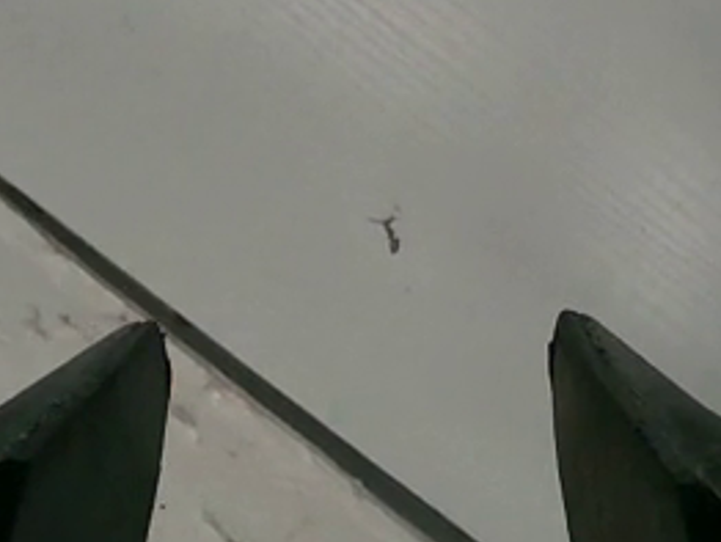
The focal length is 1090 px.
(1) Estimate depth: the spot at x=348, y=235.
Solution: 33.9 cm from the camera.
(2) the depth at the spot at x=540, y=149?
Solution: 31.0 cm from the camera.
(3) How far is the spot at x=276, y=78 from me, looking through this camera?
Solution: 32.8 cm.
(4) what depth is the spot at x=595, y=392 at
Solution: Maybe 11.7 cm.
